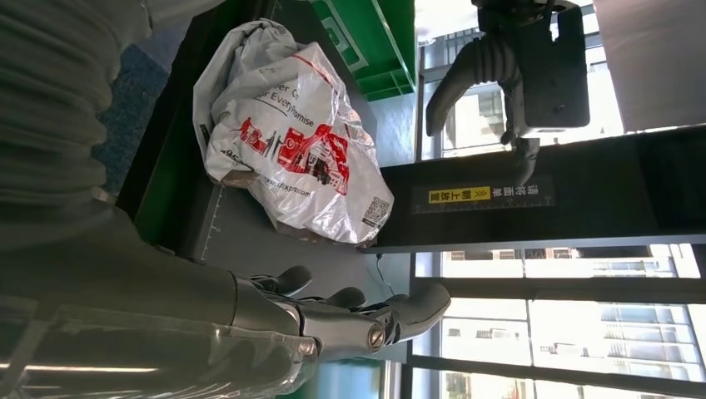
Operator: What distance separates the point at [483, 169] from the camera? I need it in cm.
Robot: 54.5 centimetres.
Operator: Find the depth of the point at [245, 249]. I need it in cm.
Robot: 34.4 centimetres.
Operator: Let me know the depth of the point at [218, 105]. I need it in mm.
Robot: 291 millimetres.
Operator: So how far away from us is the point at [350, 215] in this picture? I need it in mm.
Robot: 448 millimetres.
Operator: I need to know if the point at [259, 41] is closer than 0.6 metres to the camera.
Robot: Yes.
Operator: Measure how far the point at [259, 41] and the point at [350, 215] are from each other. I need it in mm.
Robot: 227 millimetres.
